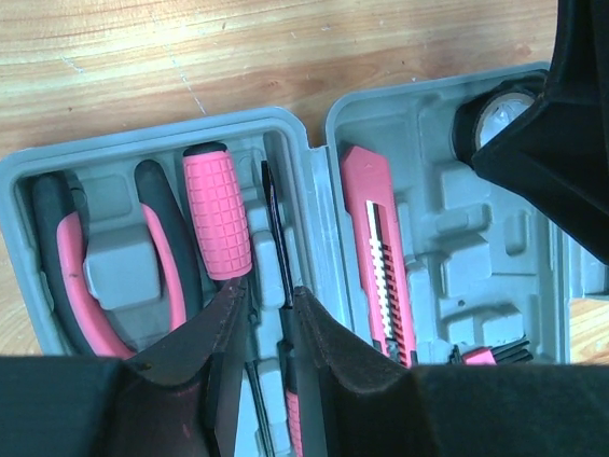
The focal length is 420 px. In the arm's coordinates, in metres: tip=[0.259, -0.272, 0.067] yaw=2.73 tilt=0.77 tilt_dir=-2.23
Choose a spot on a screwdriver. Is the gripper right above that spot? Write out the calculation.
Screwdriver: at (215, 196)
Going straight down, the gripper lands at: (251, 273)
Error right in the image ≈ -0.017 m
Error up in the image ≈ 0.033 m
Image right, in the arm's axes = (cos(yaw), sin(yaw)) = (cos(2.73), sin(2.73)) = (-0.916, 0.400)
Image up, in the arm's axes = (-sin(yaw), cos(yaw)) = (-0.400, -0.916)
Move = error right × image right + error up × image up = -0.017 × (-0.916, 0.400) + 0.033 × (-0.400, -0.916) = (0.002, -0.037) m
Goal = tip + move = (0.259, -0.272) + (0.002, -0.037) = (0.261, -0.309) m
Distance to move = √(0.002² + (-0.037)²) = 0.037 m
Lined up (within 0.02 m)? 0.037 ≥ 0.02, so no
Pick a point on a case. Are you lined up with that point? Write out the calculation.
Case: at (495, 274)
Going straight down, the gripper lands at: (251, 273)
Error right in the image ≈ 0.134 m
Error up in the image ≈ -0.006 m
Image right, in the arm's axes = (cos(yaw), sin(yaw)) = (cos(2.73), sin(2.73)) = (-0.916, 0.400)
Image up, in the arm's axes = (-sin(yaw), cos(yaw)) = (-0.400, -0.916)
Move = error right × image right + error up × image up = 0.134 × (-0.916, 0.400) + (-0.006) × (-0.400, -0.916) = (-0.120, 0.059) m
Goal = tip + move = (0.259, -0.272) + (-0.120, 0.059) = (0.139, -0.213) m
Distance to move = √((-0.120)² + 0.059²) = 0.134 m
Lined up (within 0.02 m)? 0.134 ≥ 0.02, so no
